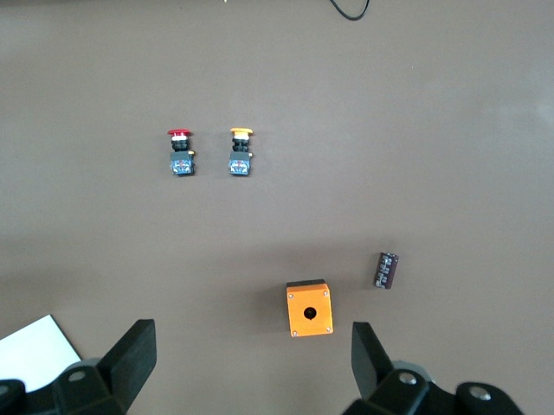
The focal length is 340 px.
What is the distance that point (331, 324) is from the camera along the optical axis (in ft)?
1.881

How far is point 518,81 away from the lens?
596 millimetres

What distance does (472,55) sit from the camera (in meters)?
0.593

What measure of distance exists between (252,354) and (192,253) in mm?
225

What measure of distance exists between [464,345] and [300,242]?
37.4 centimetres

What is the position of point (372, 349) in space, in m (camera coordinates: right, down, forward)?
(0.034, 0.052, 0.122)

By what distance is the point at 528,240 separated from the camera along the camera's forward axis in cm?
61.9

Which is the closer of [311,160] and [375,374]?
[375,374]

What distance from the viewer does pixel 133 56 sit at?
0.597m

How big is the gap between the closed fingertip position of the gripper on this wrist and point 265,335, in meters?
0.509

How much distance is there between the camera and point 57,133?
0.610 metres

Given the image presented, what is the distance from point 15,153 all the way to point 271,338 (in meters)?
0.590

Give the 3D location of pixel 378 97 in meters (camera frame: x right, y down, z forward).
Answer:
(0.179, -0.201, 0.600)

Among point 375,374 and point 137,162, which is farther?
point 137,162

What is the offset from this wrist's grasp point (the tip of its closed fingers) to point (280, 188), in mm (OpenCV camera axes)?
(14, -96, 451)

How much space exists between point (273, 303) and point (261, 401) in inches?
7.84

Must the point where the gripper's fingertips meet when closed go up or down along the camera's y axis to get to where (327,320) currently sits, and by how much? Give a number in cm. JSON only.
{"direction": "down", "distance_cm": 13.1}

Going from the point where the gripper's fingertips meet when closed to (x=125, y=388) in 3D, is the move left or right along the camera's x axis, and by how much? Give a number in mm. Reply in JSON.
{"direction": "left", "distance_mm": 46}

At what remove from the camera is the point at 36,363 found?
56.6cm

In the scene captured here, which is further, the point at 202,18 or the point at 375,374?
the point at 202,18

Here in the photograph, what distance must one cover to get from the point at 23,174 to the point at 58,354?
0.340 metres

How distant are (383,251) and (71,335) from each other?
619 mm

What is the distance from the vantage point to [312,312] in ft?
1.896

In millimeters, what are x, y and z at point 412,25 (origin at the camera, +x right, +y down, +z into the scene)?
(236, -326, 589)

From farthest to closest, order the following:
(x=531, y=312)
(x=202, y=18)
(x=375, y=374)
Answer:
1. (x=531, y=312)
2. (x=202, y=18)
3. (x=375, y=374)

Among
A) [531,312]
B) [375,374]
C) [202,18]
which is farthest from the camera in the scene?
[531,312]

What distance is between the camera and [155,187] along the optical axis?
61.7 cm
